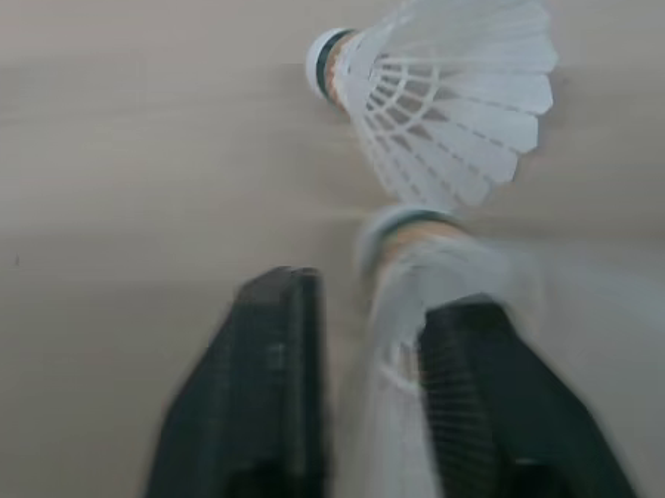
Q1. How much is the width of the shuttlecock at pixel (442, 87)? Report lengths in metres. Digits only.
A1. 0.06

Q2. Let me know the depth of the shuttlecock at pixel (442, 87). Report lengths in metres. Digits only.
A2. 0.17

